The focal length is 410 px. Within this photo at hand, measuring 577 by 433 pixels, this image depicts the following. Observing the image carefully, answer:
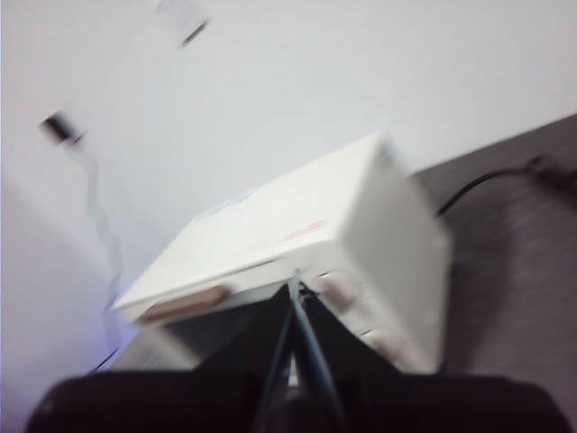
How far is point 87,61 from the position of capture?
89.0 centimetres

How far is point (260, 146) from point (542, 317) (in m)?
0.62

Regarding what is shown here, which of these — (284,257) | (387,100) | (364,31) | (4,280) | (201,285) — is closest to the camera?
(284,257)

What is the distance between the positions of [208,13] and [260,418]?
2.617 feet

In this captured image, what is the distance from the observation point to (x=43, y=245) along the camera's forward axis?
125.3 centimetres

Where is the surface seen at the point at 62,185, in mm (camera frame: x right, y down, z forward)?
(-644, -83, 1129)

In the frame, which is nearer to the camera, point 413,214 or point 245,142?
point 413,214

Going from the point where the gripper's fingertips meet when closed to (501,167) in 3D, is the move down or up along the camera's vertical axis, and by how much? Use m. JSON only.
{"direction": "up", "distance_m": 0.101}

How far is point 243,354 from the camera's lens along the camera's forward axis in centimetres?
8.5

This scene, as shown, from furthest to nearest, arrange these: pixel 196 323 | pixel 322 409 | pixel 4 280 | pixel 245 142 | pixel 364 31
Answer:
1. pixel 4 280
2. pixel 245 142
3. pixel 364 31
4. pixel 196 323
5. pixel 322 409

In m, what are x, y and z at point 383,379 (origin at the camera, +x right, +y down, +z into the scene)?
(0.013, 0.023, 0.058)

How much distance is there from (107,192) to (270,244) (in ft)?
2.84

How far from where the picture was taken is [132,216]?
111.6 cm

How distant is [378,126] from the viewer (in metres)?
0.77

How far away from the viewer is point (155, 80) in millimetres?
861

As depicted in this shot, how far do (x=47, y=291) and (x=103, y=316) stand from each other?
18.8cm

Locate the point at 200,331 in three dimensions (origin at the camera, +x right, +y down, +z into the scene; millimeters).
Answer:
(-137, 168, 588)

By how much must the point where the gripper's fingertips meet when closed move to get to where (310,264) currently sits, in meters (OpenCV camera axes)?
(0.013, 0.016, 0.213)

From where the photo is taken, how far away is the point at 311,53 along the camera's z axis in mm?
728

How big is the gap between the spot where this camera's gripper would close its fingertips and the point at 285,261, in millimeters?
223

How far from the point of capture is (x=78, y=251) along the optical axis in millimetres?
1264

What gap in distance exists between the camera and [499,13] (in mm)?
605

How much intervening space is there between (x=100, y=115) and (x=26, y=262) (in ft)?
2.07

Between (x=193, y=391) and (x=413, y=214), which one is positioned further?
(x=413, y=214)

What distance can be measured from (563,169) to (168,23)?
0.71 m

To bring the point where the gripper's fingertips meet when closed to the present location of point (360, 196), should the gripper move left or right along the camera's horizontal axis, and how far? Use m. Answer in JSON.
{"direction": "right", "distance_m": 0.059}

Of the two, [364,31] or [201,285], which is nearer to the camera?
[201,285]
